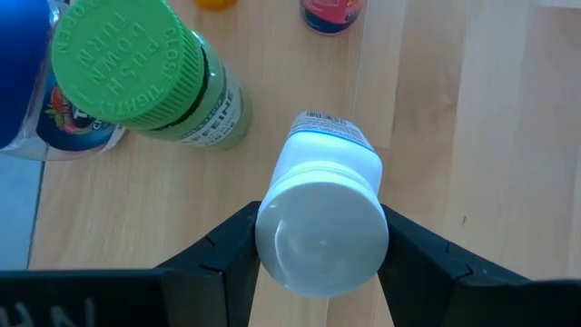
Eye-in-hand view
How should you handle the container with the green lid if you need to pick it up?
Grip it around its sides and keep it steady, without twisting the green lid.
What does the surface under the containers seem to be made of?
It seems to be made of light-coloured wood, or something with a wood-look finish.
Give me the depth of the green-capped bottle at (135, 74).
3.9 inches
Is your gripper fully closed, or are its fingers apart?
Fingers apart, around a bottle
